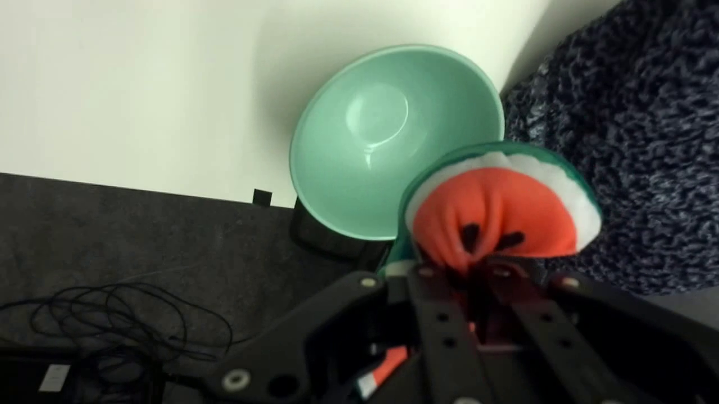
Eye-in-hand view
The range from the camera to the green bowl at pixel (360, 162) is 15.2 inches.
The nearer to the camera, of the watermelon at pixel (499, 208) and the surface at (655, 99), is the watermelon at pixel (499, 208).
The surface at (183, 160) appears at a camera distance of 14.7 inches.
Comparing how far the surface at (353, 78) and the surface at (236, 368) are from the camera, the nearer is the surface at (236, 368).
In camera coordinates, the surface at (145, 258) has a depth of 54.0 inches.
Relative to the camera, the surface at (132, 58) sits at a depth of 12.5 inches.
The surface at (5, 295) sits 52.7 inches from the camera.
